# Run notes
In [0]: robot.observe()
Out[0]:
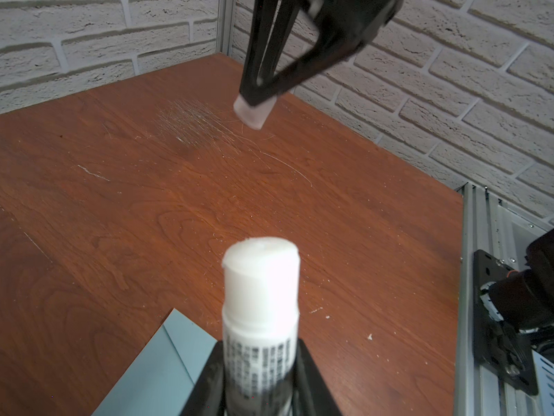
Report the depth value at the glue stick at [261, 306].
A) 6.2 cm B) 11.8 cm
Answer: A
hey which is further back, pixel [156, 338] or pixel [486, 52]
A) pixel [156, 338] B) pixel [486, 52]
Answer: B
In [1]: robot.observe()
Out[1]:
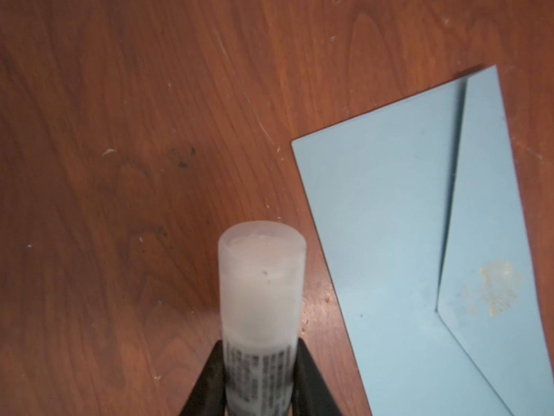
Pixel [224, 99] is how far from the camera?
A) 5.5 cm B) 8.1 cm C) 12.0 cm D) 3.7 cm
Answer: C
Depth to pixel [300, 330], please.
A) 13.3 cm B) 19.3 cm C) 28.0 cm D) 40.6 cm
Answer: A
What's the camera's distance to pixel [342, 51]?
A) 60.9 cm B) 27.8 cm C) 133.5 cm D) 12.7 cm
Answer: D
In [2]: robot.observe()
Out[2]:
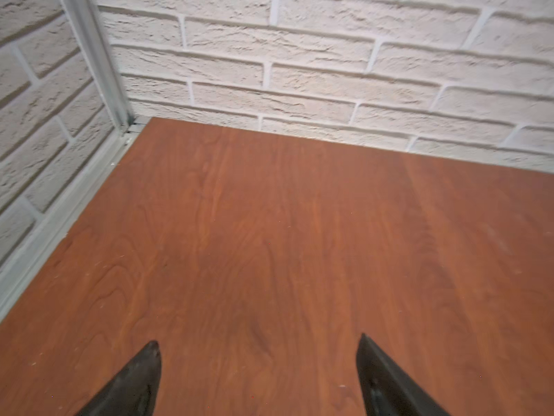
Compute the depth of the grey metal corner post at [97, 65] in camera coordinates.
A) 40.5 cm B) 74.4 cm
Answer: A
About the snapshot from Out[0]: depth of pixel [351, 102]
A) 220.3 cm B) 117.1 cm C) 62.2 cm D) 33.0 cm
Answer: C
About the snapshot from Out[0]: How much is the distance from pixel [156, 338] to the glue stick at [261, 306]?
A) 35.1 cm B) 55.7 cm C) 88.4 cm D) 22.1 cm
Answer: D
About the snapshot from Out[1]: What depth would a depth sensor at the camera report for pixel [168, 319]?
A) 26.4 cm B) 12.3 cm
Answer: B
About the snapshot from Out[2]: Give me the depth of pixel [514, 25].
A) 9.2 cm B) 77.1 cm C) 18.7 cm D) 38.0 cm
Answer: D
